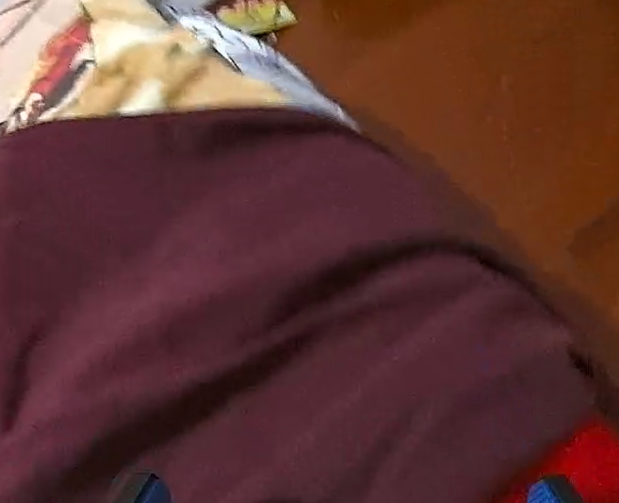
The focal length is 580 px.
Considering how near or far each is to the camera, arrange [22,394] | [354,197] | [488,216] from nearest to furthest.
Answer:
1. [22,394]
2. [354,197]
3. [488,216]

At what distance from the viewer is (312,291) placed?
0.176 metres

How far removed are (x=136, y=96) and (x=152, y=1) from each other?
424mm

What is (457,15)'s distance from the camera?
1.105m

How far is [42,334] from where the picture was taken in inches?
7.59

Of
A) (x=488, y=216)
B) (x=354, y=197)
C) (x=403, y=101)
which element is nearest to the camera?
(x=354, y=197)

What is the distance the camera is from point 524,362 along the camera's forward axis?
0.151 meters

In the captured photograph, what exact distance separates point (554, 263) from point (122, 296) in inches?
26.11

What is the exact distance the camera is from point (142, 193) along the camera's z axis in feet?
0.752

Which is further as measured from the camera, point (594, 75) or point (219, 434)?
point (594, 75)

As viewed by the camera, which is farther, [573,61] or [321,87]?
[321,87]

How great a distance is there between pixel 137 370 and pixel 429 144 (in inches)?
33.85

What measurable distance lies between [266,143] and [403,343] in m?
0.125

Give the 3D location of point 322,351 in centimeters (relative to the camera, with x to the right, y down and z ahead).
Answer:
(0.4, 2.8, 16.4)

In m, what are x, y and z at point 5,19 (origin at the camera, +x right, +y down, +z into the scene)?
(-0.436, -0.348, 0.711)

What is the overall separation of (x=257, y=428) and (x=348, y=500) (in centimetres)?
3.2

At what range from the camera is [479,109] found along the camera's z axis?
946 millimetres

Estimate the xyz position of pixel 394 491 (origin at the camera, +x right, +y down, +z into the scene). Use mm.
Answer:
(21, 59, 135)

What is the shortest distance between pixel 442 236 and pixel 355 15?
1.209m

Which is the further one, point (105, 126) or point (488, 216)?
point (488, 216)

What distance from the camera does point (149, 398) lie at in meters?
0.159

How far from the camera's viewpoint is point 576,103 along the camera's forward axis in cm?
85.0

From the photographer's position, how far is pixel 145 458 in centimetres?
15.4
